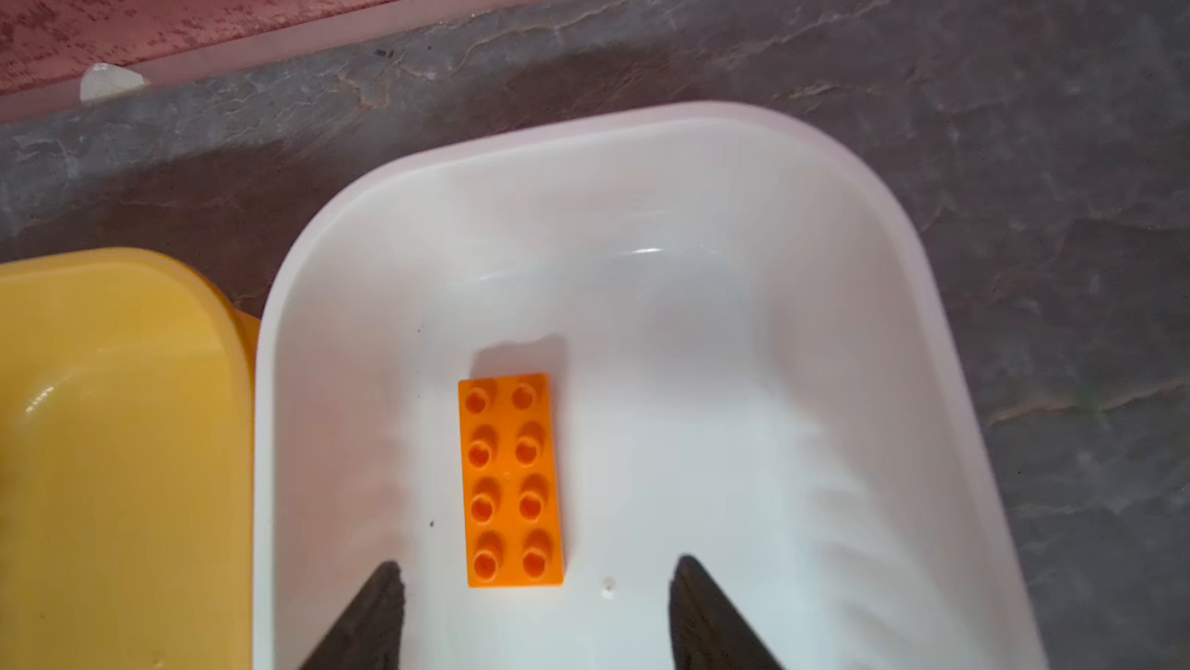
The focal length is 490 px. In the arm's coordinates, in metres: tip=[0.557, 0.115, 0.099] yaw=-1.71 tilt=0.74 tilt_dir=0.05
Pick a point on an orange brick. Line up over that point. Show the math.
Orange brick: at (507, 410)
Spot straight below the gripper: (560, 534)
Offset right in the image ≈ -0.016 m
Offset up in the image ≈ 0.036 m
Image right, in the arm's axes = (cos(yaw), sin(yaw)) = (cos(-1.71), sin(-1.71)) = (-0.139, -0.990)
Image up, in the arm's axes = (-sin(yaw), cos(yaw)) = (0.990, -0.139)
Move = offset right * image right + offset up * image up = -0.016 * (-0.139, -0.990) + 0.036 * (0.990, -0.139) = (0.038, 0.011) m
Target = tip + move = (0.557, 0.115) + (0.038, 0.011) = (0.595, 0.126) m
Length of the move = sqrt(0.038^2 + 0.011^2) = 0.040 m
Already lined up (within 0.02 m)? 0.040 >= 0.02, so no
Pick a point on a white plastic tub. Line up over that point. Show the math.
White plastic tub: at (677, 256)
Spot straight below the gripper: (560, 534)
Offset right in the image ≈ 0.044 m
Offset up in the image ≈ 0.086 m
Image right, in the arm's axes = (cos(yaw), sin(yaw)) = (cos(-1.71), sin(-1.71)) = (-0.139, -0.990)
Image up, in the arm's axes = (-sin(yaw), cos(yaw)) = (0.990, -0.139)
Move = offset right * image right + offset up * image up = 0.044 * (-0.139, -0.990) + 0.086 * (0.990, -0.139) = (0.079, -0.056) m
Target = tip + move = (0.557, 0.115) + (0.079, -0.056) = (0.636, 0.059) m
Length of the move = sqrt(0.079^2 + (-0.056)^2) = 0.097 m
Already lined up (within 0.02 m)? 0.097 >= 0.02, so no
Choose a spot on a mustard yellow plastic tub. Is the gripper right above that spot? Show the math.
Mustard yellow plastic tub: at (44, 389)
Spot straight below the gripper: (560, 534)
Offset right in the image ≈ -0.209 m
Offset up in the image ≈ 0.048 m
Image right, in the arm's axes = (cos(yaw), sin(yaw)) = (cos(-1.71), sin(-1.71)) = (-0.139, -0.990)
Image up, in the arm's axes = (-sin(yaw), cos(yaw)) = (0.990, -0.139)
Move = offset right * image right + offset up * image up = -0.209 * (-0.139, -0.990) + 0.048 * (0.990, -0.139) = (0.077, 0.200) m
Target = tip + move = (0.557, 0.115) + (0.077, 0.200) = (0.634, 0.315) m
Length of the move = sqrt(0.077^2 + 0.200^2) = 0.214 m
Lined up (within 0.02 m)? 0.214 >= 0.02, so no
